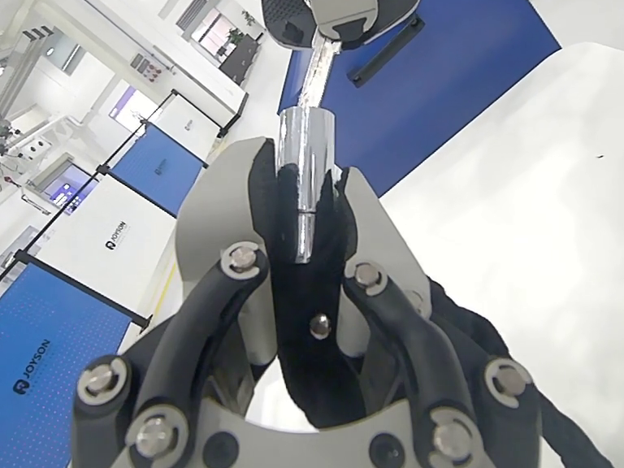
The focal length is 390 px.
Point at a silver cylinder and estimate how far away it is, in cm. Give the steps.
Position in the image: (308, 127)
Opposite edges: (304, 106), (307, 261)
Apparent size = √((307 − 304)² + (261 − 106)²) = 155 px
Actual size ≈ 4.9 cm
Depth = focal length × actual size / apparent size = 390 × 4.9 / 155 = 12.3 cm
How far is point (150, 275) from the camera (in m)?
3.986
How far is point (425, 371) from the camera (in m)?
0.069
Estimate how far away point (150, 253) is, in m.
4.162
